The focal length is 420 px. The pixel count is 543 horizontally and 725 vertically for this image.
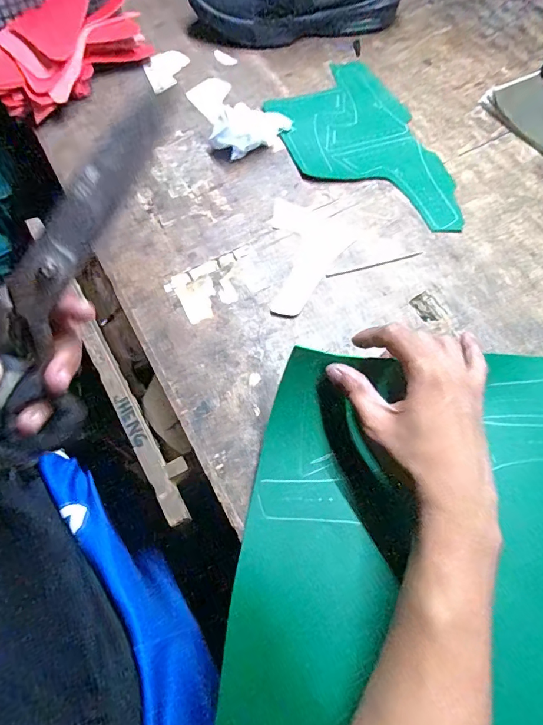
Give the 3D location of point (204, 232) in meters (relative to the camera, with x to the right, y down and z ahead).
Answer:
(-0.073, -0.141, 0.457)

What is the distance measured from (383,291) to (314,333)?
0.09 m

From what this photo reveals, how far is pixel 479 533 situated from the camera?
261 mm

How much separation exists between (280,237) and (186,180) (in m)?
0.14

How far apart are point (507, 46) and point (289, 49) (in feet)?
0.97

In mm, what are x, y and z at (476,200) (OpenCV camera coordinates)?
(226, -179, 464)

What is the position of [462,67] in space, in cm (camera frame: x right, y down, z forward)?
(25.2, -38.9, 55.6)

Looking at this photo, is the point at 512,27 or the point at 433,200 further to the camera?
the point at 512,27

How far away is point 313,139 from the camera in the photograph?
0.51 m

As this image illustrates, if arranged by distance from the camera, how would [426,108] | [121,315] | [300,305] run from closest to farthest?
[300,305] < [121,315] < [426,108]

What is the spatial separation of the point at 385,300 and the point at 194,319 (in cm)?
18.9

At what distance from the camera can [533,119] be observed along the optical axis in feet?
1.73

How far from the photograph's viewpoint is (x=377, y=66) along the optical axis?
0.57 m

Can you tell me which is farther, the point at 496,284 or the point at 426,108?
the point at 426,108

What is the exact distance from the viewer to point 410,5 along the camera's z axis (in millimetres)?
608

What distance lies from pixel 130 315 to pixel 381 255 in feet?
0.86

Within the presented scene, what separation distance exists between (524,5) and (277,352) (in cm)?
64.5

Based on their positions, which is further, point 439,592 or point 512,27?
point 512,27

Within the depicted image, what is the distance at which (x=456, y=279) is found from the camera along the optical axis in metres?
0.42

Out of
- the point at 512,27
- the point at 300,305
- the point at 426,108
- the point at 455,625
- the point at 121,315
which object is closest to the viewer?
the point at 455,625

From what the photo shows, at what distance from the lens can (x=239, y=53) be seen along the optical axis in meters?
0.58

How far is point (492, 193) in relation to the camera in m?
0.47

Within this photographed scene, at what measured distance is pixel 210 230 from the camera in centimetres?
45.8
